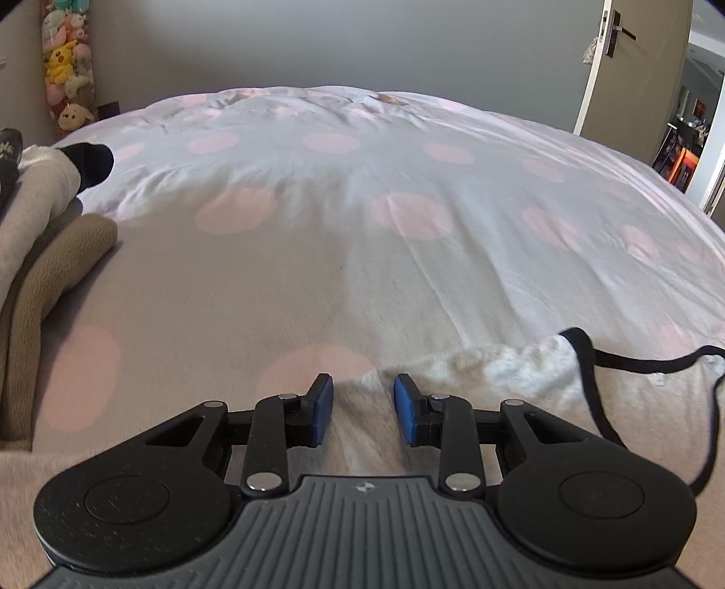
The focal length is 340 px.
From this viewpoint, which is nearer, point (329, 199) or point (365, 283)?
point (365, 283)

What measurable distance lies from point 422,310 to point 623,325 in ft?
0.57

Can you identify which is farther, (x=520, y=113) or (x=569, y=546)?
(x=520, y=113)

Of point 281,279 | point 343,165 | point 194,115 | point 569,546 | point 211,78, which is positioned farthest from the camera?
point 211,78

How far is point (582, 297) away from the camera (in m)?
0.23

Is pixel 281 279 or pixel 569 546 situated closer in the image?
pixel 569 546

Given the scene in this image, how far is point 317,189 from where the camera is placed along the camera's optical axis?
293mm

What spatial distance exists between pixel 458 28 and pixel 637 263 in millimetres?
1347

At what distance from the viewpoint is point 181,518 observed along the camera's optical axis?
0.147 ft

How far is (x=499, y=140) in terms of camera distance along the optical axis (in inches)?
19.18

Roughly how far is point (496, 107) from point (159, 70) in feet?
5.15

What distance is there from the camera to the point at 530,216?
1.014 ft

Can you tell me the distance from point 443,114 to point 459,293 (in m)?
0.51

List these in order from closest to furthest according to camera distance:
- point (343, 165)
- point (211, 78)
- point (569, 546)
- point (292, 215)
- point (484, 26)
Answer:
point (569, 546)
point (292, 215)
point (343, 165)
point (484, 26)
point (211, 78)

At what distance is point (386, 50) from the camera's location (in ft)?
3.67

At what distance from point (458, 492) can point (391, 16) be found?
5.066 feet

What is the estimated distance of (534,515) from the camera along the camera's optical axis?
46mm

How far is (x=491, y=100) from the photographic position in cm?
124.2

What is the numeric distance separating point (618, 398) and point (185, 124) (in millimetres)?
634

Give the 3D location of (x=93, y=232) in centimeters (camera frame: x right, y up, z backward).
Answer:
(-19.5, 5.0, -18.2)

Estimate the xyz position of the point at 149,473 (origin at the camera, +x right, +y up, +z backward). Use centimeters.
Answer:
(-4.5, -3.6, -5.4)

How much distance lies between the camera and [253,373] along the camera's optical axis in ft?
0.53

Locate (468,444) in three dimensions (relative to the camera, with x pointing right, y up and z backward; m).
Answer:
(0.026, -0.035, -0.075)
